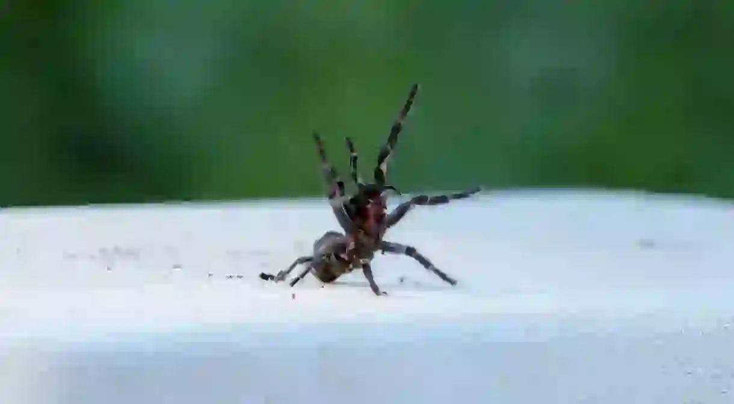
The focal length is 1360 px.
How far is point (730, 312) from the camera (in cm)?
22.2
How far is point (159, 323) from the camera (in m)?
0.214
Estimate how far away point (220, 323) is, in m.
0.215
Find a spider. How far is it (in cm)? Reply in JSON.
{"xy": [363, 219], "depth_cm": 29.8}
